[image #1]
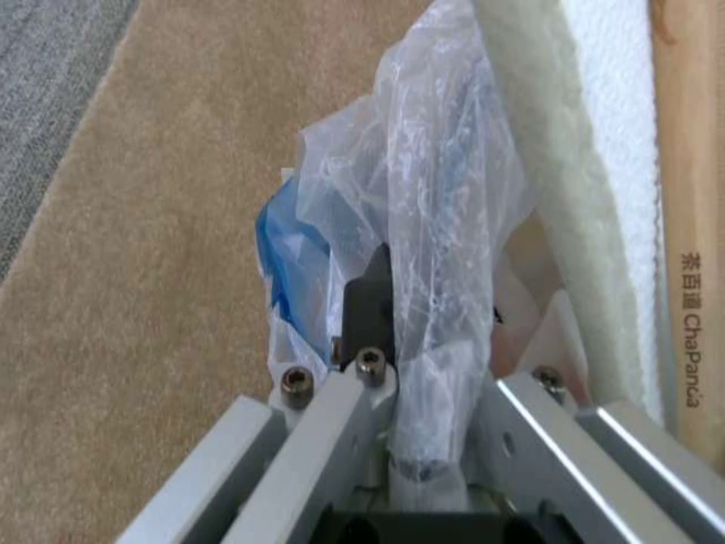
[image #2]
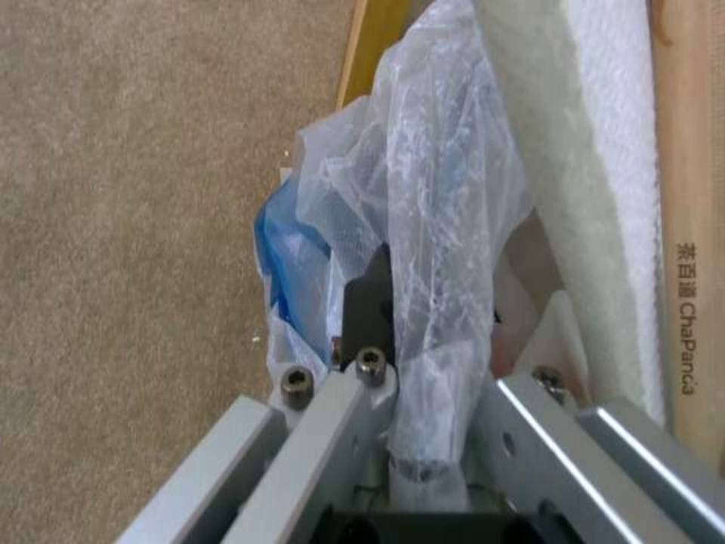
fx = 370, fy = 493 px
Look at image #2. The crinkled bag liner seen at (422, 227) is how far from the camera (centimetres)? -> 10.1 centimetres.
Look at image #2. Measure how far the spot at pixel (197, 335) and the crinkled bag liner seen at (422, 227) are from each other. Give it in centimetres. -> 36.7 centimetres.
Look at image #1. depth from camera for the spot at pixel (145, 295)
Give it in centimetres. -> 41.2 centimetres.
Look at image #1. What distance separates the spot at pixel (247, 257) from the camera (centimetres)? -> 45.7 centimetres.
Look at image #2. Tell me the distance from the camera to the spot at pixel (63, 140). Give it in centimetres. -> 42.9 centimetres.
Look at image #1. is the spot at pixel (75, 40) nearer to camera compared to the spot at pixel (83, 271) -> No.
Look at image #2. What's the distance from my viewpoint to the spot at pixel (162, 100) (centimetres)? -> 47.7 centimetres.
